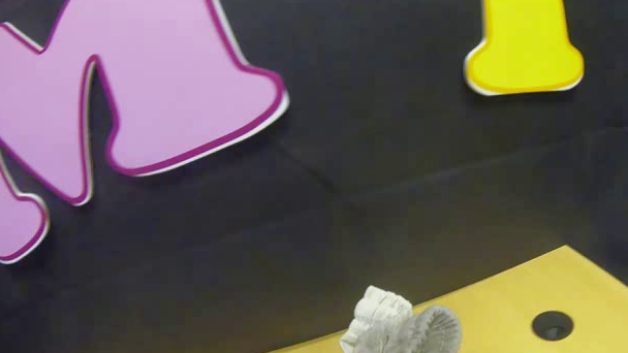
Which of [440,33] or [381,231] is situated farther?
[381,231]

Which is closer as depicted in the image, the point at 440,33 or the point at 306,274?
the point at 440,33

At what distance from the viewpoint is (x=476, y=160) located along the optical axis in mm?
330

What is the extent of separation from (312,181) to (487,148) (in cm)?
19.2

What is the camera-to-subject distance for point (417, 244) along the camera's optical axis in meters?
0.36

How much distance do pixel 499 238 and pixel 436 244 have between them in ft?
0.32

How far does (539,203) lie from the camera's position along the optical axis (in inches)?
14.38

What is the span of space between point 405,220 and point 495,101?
0.18 meters

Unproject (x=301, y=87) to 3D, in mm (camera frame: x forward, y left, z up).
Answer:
(276, 13, 88)

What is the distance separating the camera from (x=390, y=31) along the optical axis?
0.868 ft

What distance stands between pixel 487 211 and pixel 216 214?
307 mm

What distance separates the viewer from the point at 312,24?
10.03 inches

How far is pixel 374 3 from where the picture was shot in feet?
0.83

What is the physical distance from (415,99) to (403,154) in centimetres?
6.3

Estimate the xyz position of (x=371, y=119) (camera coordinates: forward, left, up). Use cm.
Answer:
(29.8, -5.0, 6.1)

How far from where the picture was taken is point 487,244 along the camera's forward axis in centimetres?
37.8

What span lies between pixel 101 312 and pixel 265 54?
39.5cm

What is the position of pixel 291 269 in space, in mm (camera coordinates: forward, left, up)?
(349, 26, -114)

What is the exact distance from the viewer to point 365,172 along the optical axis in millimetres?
319

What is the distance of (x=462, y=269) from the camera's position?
387mm
